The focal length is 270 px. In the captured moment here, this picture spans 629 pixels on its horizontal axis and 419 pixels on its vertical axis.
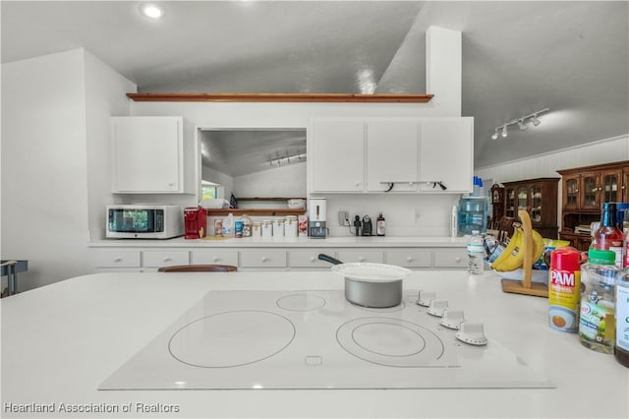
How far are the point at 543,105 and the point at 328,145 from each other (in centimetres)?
310

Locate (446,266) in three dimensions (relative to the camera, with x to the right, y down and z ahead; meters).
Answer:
(1.09, 0.46, 2.24)

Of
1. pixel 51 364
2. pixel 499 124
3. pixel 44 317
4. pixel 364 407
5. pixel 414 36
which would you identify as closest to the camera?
pixel 364 407

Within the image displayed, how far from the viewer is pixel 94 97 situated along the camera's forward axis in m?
2.31

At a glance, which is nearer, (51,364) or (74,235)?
(51,364)

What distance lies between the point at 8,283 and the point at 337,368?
282 cm

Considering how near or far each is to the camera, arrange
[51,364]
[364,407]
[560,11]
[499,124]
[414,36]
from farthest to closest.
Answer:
[499,124] → [414,36] → [560,11] → [51,364] → [364,407]

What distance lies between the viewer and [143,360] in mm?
502

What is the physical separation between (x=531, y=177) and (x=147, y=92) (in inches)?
268

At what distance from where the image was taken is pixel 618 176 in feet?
11.4

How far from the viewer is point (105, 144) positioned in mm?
2434

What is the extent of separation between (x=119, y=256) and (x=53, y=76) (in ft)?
5.07

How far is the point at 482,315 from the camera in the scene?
0.75 meters

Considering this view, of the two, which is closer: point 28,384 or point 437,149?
point 28,384

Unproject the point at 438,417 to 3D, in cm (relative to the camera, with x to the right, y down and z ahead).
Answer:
(17, 29, 38)

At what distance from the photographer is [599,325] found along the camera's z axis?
0.55 metres

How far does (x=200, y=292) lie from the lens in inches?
37.0

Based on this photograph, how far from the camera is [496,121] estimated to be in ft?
14.0

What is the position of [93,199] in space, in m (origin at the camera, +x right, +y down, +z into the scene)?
(-1.88, -0.09, 2.32)

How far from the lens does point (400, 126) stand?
8.16ft

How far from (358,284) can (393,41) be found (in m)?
2.77

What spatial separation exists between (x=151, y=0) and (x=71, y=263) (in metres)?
2.13

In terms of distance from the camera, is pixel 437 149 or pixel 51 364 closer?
pixel 51 364
